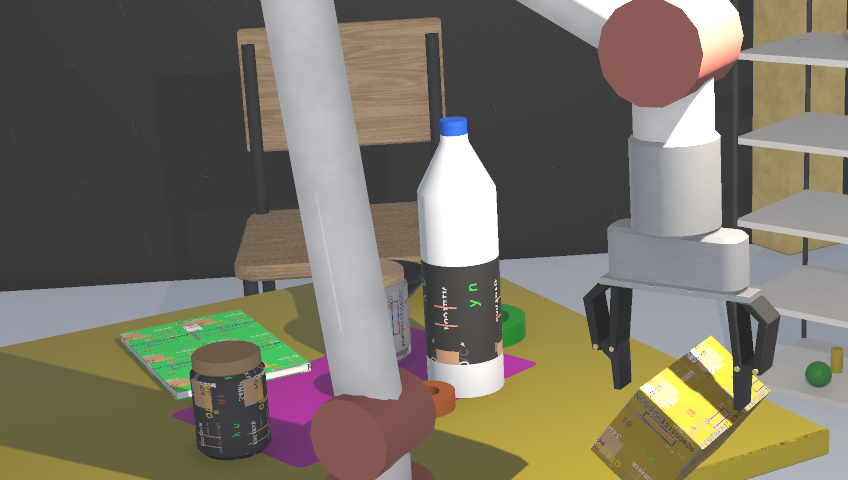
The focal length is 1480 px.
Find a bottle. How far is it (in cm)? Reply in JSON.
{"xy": [460, 267], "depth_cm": 162.3}
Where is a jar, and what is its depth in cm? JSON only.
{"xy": [230, 400], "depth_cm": 151.3}
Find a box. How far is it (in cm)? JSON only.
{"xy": [677, 418], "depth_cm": 114.1}
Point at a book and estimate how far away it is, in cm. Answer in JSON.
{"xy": [185, 336], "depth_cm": 188.9}
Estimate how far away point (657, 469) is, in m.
1.16
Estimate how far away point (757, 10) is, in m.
4.11
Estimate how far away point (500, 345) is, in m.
1.68
